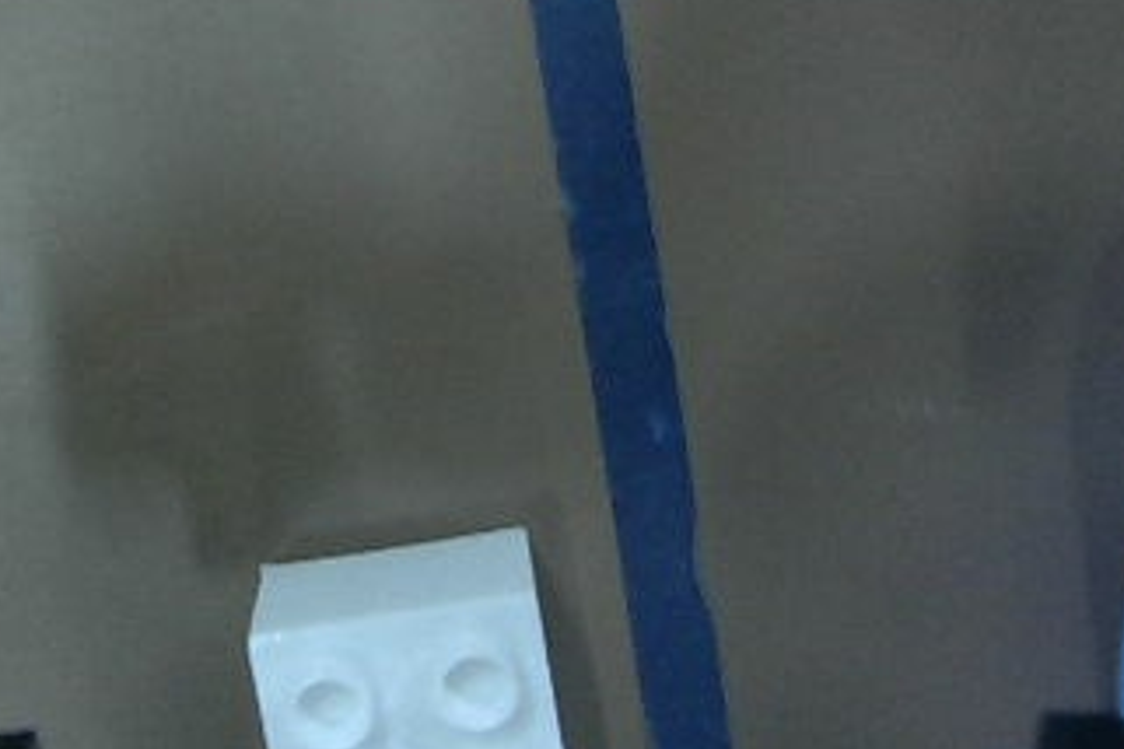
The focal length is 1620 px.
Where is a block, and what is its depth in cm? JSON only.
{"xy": [421, 712], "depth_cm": 17.7}
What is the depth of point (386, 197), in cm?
18.7
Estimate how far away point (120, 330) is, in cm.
19.0
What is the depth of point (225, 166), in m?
0.187
